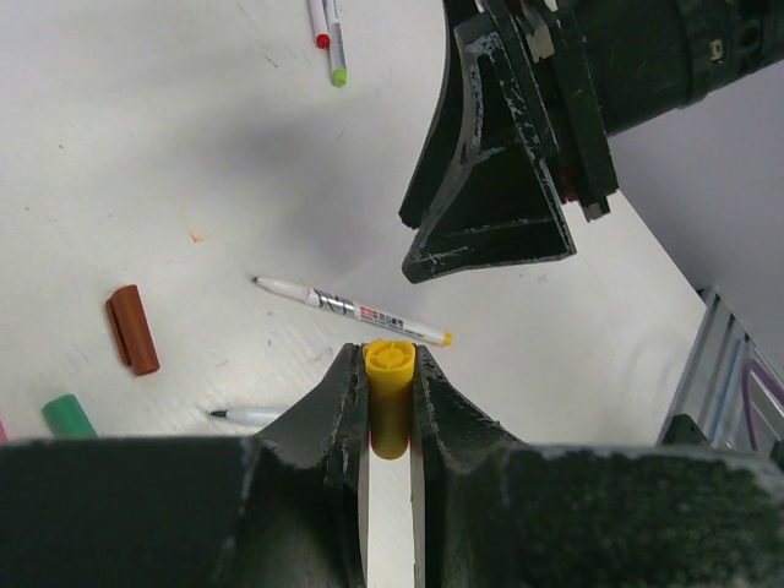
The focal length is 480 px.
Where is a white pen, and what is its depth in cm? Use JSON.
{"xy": [311, 297], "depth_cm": 27.3}
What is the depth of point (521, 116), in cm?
16.1
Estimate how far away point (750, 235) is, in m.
0.504
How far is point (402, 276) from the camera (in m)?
0.319
